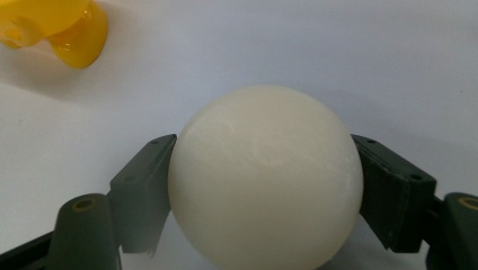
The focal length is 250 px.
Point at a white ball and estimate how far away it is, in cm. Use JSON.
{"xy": [266, 185], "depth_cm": 6.5}
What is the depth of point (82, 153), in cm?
14.1
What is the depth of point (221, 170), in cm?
6.7
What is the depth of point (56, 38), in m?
0.142
